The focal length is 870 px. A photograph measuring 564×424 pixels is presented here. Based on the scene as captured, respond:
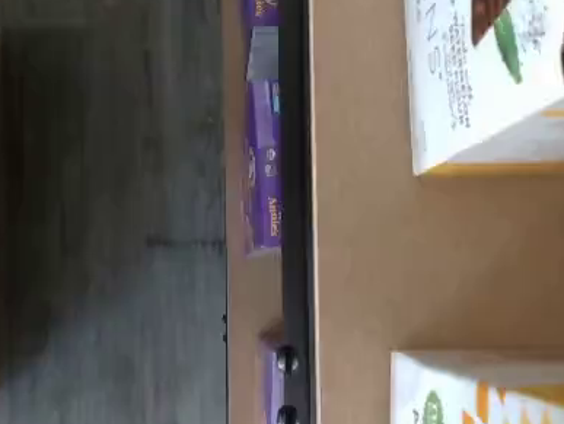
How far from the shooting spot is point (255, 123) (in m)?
0.727

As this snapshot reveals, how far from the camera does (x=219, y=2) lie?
3.339 feet

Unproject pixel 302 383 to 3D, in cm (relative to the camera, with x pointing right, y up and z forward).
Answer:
(0.7, -5.8, 29.8)

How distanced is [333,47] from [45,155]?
0.766 m

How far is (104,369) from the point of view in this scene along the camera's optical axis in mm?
964

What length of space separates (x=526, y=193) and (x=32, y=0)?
33.15 inches

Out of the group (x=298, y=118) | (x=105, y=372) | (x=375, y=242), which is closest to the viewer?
(x=375, y=242)

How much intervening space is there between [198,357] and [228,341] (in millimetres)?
82

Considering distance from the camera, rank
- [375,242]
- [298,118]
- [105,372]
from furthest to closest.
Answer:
1. [105,372]
2. [298,118]
3. [375,242]

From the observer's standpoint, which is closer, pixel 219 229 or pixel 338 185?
pixel 338 185

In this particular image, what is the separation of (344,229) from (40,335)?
765 mm

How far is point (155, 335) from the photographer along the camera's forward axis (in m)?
0.974

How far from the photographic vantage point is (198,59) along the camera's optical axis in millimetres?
1009

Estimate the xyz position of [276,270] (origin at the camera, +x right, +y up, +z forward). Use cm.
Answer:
(-0.6, -6.1, 92.1)

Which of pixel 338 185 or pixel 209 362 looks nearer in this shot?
pixel 338 185

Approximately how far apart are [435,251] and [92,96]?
0.787 m

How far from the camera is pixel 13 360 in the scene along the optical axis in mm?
956

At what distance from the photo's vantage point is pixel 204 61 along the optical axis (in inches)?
39.76

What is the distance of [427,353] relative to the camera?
241 mm

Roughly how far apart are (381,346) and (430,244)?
3.4 cm

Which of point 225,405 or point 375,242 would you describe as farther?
point 225,405

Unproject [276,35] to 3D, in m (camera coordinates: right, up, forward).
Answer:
(-0.005, 0.153, 0.762)

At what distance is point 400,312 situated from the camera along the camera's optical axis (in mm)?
257
